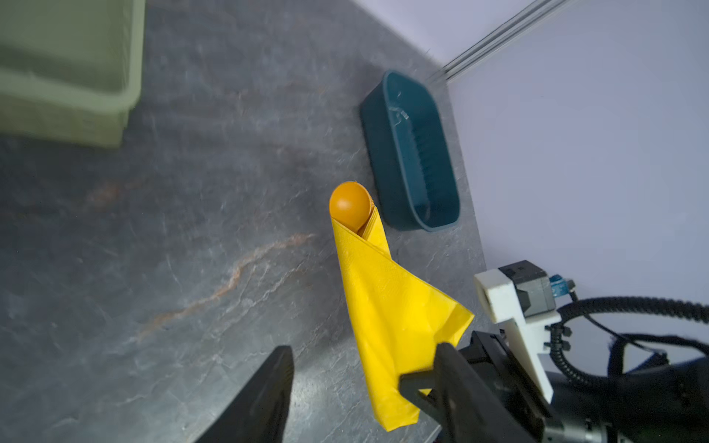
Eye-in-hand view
In this image, the dark blue rounded plastic tub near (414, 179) sits on the gripper's right.
The dark blue rounded plastic tub is at a depth of 48.4 centimeters.
